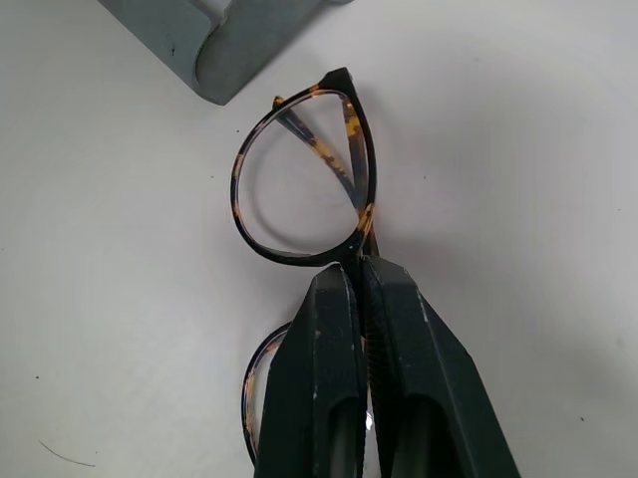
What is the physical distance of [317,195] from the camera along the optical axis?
12.8cm

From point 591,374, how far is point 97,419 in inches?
5.64

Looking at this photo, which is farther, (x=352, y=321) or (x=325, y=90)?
(x=325, y=90)

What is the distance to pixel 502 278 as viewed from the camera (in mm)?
115

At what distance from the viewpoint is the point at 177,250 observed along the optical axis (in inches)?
5.11

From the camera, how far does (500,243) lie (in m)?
0.12

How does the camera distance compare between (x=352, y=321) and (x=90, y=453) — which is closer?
(x=352, y=321)

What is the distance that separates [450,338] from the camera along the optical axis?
0.221 ft

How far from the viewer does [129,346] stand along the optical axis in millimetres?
124

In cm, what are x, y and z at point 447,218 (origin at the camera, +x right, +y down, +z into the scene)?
(4.1, -0.6, 12.2)

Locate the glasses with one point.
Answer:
(304, 183)

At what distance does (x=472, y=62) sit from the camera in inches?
5.51

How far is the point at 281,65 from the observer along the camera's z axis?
0.478 feet

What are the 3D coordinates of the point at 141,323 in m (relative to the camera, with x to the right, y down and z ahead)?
(-0.055, 0.027, 0.125)

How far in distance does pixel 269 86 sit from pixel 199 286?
7.6cm

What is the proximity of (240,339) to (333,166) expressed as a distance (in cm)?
6.3

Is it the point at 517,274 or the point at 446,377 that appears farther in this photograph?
the point at 517,274
